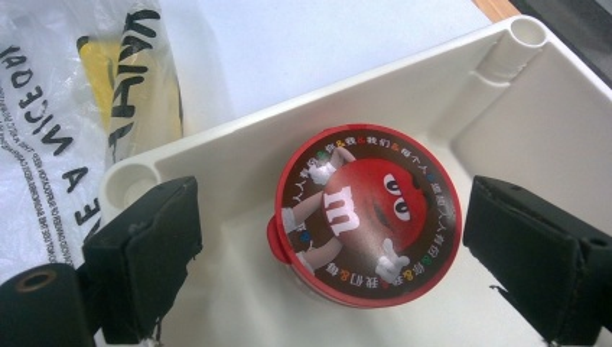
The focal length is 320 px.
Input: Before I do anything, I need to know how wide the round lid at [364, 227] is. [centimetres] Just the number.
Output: 6.2
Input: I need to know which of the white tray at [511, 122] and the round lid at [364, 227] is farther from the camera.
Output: white tray
